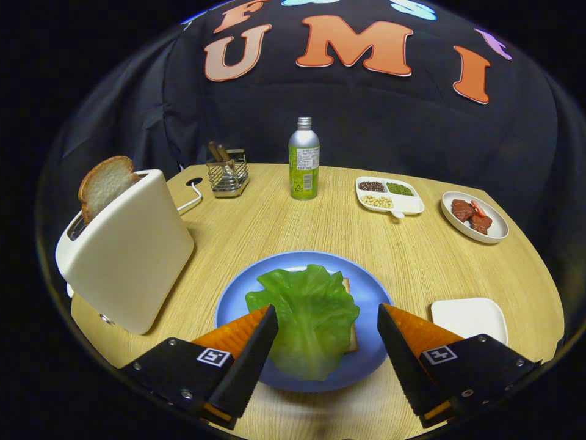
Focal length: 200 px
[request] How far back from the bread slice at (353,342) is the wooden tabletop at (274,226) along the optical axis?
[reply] 20.2 cm.
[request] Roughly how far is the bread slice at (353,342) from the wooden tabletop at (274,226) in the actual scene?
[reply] 26.0 cm.
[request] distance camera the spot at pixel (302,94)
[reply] 53.0 cm.
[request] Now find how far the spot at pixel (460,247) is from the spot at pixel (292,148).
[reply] 40.8 cm.
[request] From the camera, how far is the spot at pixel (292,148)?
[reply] 37.1 cm.
